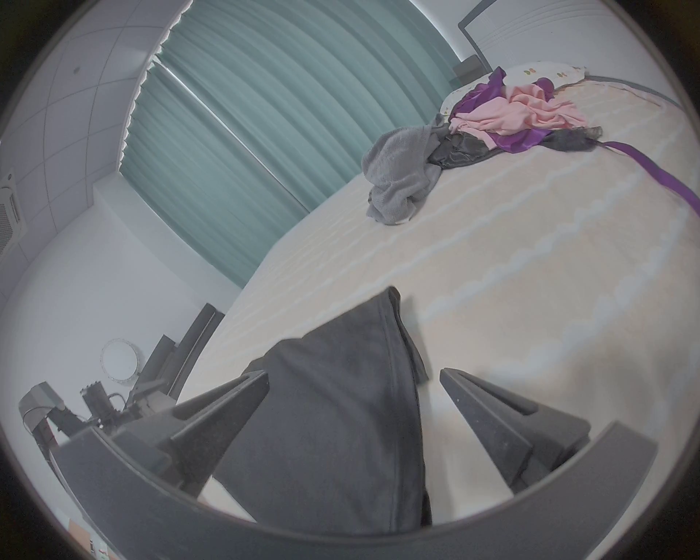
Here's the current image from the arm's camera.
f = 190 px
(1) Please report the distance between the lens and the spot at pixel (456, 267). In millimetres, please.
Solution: About 172mm
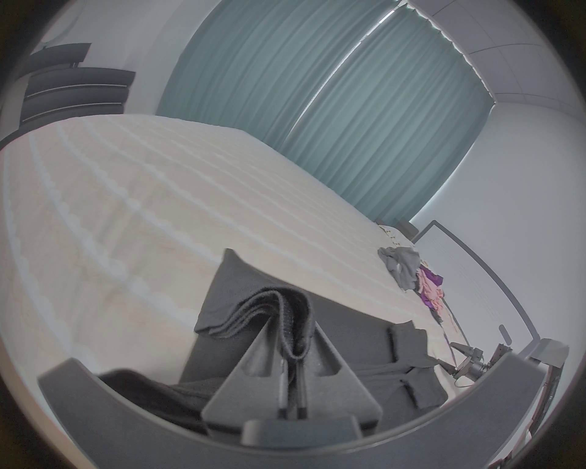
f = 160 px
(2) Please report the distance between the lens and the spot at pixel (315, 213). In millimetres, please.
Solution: About 512mm
